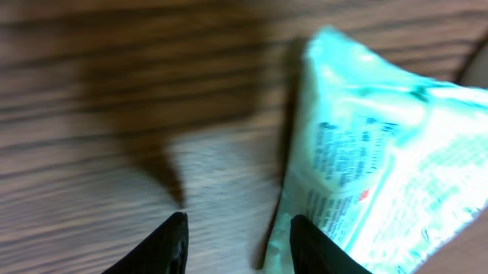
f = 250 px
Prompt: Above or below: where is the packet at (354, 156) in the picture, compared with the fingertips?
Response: Above

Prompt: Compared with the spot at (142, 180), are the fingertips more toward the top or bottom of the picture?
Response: Bottom

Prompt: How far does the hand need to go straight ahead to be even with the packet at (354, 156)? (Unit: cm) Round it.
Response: 1 cm

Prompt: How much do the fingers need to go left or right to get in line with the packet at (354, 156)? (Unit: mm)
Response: Right by 43 mm

